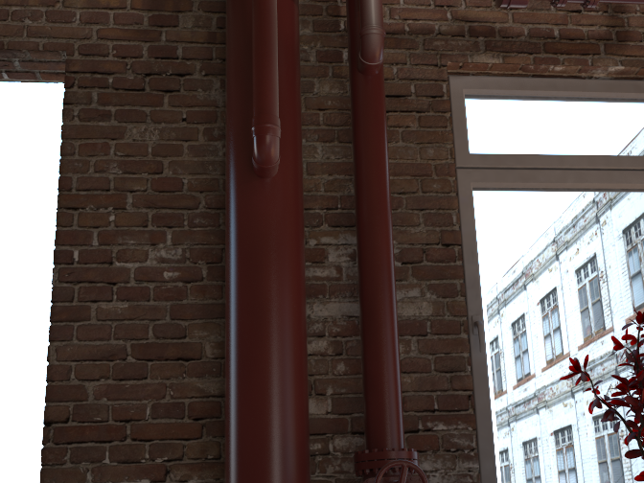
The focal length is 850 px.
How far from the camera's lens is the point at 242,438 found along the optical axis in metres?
2.46

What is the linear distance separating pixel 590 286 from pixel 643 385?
489 millimetres

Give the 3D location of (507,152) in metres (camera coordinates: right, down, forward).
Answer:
(0.72, -0.34, 3.29)

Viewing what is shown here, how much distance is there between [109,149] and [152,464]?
1.11m

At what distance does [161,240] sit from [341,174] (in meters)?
0.68

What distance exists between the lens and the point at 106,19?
3227mm

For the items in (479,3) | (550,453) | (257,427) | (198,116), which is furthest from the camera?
(479,3)

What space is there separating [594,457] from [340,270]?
1119 mm

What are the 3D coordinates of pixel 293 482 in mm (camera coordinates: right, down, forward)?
(-79, 701, 2431)

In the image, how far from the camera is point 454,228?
3.06 metres

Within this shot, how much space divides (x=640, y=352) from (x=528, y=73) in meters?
1.19

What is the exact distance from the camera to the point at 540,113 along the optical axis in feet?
11.0

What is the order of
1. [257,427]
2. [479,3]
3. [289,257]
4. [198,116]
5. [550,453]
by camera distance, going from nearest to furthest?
1. [257,427]
2. [289,257]
3. [550,453]
4. [198,116]
5. [479,3]

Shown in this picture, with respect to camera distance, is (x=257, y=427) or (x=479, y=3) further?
(x=479, y=3)

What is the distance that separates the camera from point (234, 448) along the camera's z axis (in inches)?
97.4

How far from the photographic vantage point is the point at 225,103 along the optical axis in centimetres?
294

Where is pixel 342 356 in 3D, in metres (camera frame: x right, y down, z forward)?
(0.07, 0.39, 2.87)

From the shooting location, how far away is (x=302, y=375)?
8.44 feet

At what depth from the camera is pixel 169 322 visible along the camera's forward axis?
286 centimetres

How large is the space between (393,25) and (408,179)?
65cm

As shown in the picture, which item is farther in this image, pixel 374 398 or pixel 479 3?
pixel 479 3

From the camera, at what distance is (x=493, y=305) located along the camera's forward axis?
307cm
